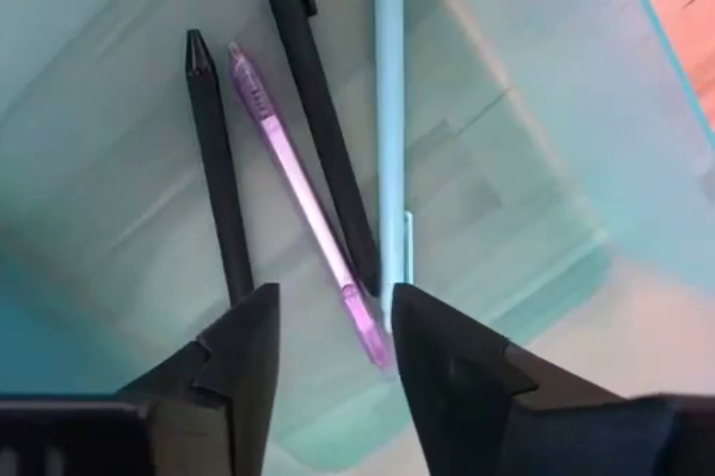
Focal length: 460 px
Explaining to a person looking back at the camera: is the purple pen at (245,75) on their left or right relative to the light blue pen at (394,214)?
(A) right
(B) left
Answer: A
Switching this landscape shot to portrait by rotating it 90 degrees to the left, is the purple pen at (245,75) above or below the light blue pen at (394,214)?
(A) below
(B) above
Answer: A
